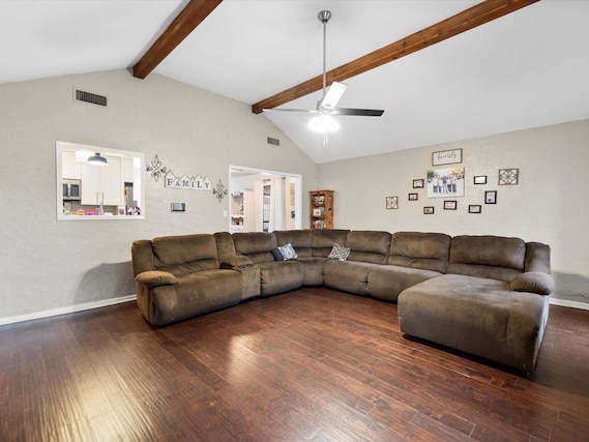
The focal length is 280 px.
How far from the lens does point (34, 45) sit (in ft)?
9.15

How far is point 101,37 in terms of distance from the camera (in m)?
3.14

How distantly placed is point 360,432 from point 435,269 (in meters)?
3.07

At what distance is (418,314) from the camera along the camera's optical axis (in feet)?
8.88

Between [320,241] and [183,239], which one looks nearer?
[183,239]

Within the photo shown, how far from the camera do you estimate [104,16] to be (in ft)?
8.93

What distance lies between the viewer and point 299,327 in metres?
3.15

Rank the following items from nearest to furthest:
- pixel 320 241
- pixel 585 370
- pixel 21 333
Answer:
pixel 585 370
pixel 21 333
pixel 320 241

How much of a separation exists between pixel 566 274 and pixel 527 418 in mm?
3327

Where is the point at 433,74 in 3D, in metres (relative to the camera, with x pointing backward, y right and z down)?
(-3.83, 1.92, -2.03)

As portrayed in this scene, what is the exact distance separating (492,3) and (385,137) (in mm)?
2963

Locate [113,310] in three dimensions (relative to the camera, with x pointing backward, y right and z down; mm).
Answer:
(-3934, -2432, 1202)

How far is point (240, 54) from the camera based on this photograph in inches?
156

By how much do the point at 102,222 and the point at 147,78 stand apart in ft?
7.63

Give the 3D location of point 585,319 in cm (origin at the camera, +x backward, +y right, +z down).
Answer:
(-334, 359, 121)

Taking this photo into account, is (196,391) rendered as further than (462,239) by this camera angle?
No

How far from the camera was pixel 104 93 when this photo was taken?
162 inches

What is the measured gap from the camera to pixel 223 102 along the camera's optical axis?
18.0ft

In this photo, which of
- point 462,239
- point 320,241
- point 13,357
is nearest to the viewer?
point 13,357

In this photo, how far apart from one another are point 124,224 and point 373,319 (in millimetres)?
3785

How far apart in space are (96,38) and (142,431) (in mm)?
3682

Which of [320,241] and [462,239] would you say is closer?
[462,239]

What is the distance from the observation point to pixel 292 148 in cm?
683
